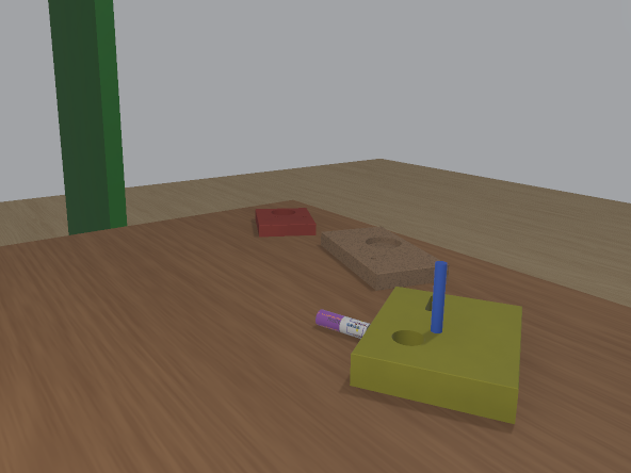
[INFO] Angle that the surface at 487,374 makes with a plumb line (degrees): 90
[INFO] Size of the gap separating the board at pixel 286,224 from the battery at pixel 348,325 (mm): 267
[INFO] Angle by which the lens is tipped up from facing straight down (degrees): 73
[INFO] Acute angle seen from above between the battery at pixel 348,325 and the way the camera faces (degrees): 56
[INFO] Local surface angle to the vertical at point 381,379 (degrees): 0
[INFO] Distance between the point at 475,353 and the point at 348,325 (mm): 113
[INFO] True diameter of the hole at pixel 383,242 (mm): 44
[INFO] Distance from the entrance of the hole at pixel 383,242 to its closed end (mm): 8
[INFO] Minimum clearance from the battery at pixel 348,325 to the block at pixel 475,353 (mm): 5
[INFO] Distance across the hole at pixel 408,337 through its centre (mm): 25
